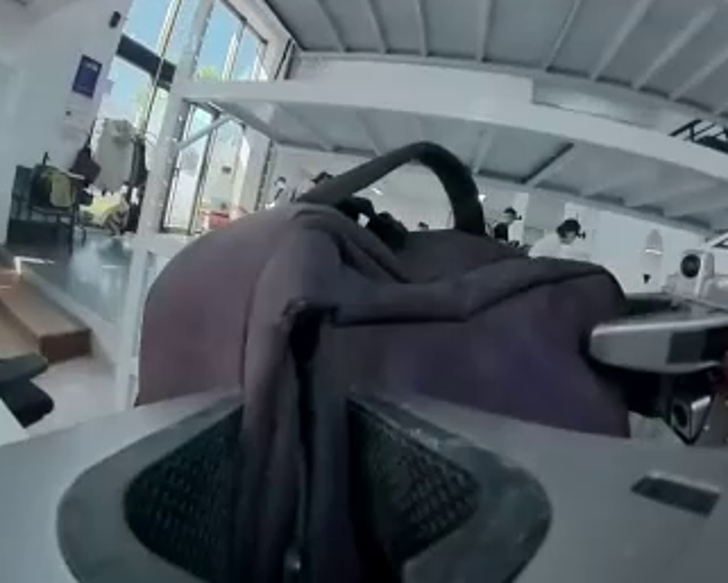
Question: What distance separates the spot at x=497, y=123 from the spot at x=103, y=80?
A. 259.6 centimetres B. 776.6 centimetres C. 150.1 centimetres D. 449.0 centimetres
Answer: D

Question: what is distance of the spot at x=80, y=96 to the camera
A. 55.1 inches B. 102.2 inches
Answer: B

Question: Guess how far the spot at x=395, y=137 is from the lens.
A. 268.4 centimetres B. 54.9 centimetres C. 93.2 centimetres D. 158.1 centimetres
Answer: C

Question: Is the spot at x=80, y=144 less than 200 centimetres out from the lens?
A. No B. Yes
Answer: A

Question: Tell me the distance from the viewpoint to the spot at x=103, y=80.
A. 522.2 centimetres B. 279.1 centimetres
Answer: B

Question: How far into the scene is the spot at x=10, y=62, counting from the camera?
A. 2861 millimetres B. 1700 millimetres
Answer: B

